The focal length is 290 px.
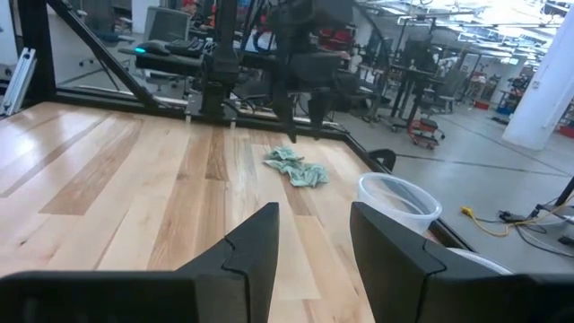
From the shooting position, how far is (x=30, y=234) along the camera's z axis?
0.970 feet

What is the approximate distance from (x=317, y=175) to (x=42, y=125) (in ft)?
1.662

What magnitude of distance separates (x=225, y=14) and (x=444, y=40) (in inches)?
187.11

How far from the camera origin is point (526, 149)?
473.8cm

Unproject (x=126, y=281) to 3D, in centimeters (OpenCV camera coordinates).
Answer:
(-2.0, 1.4, 3.5)

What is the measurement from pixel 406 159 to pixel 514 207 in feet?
3.733

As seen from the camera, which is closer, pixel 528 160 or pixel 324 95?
pixel 324 95

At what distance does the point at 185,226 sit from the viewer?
356mm

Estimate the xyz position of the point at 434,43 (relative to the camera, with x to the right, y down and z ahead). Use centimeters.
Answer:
(222.3, -180.5, 436.7)

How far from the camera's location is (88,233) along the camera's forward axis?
0.312 m

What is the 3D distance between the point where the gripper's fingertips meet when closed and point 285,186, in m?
0.394

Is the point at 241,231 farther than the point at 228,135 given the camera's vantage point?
No

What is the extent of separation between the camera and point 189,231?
13.75 inches

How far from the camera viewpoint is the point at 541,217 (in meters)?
2.638

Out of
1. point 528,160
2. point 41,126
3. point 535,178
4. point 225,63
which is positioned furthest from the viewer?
point 528,160

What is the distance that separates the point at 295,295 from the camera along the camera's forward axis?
0.296m

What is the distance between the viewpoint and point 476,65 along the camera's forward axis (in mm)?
4473

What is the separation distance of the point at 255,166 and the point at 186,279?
0.514 metres

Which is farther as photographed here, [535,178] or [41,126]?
[535,178]

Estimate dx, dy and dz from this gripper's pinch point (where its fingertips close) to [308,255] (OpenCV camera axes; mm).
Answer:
(16, 94, 245)

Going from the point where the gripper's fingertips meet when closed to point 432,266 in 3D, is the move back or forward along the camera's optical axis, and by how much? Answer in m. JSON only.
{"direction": "back", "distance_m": 0.049}

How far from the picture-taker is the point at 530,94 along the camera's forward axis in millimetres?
4062

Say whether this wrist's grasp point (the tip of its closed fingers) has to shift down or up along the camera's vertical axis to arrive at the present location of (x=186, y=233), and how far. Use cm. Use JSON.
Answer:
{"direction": "down", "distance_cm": 6.6}

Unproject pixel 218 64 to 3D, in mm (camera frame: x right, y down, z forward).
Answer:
(-155, -221, 652)

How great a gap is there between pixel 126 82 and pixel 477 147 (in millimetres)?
5042

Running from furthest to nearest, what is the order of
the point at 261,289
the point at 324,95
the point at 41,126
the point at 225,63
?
the point at 225,63 → the point at 41,126 → the point at 324,95 → the point at 261,289

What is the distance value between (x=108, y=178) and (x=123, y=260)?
0.170 meters
